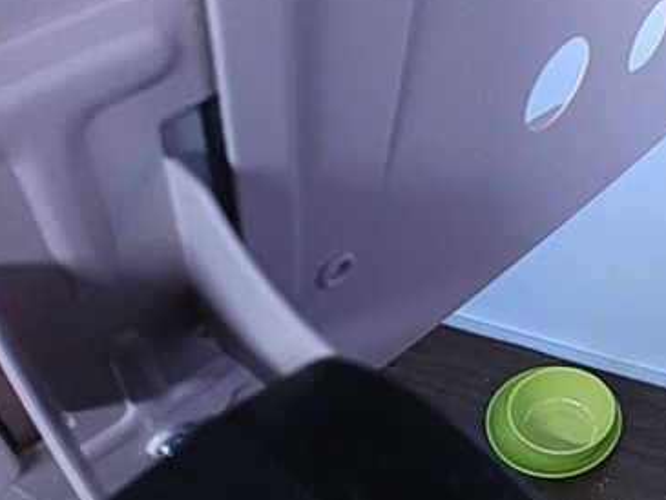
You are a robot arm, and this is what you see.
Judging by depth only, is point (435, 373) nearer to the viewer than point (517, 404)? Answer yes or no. No
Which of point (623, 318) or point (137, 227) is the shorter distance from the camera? point (137, 227)
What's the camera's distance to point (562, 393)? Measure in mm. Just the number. 637
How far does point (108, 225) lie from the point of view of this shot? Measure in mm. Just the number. 61
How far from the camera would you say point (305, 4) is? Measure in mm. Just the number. 64
